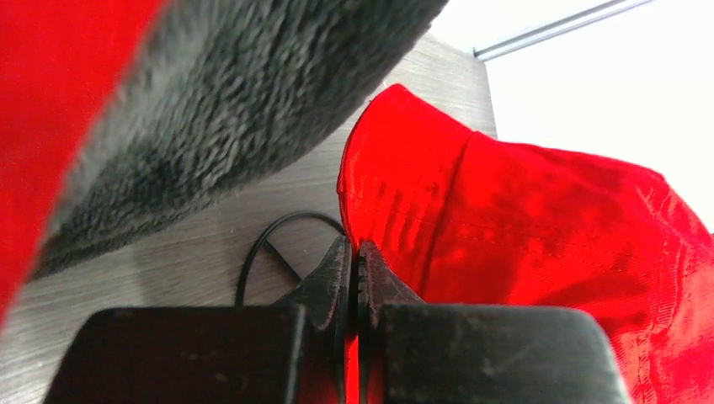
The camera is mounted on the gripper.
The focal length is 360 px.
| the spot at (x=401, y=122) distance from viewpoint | 19.7 cm. |
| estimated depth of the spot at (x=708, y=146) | 58.4 cm. |
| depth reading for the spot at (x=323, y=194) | 32.6 cm. |
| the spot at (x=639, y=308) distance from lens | 15.7 cm. |
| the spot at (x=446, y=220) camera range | 19.2 cm. |
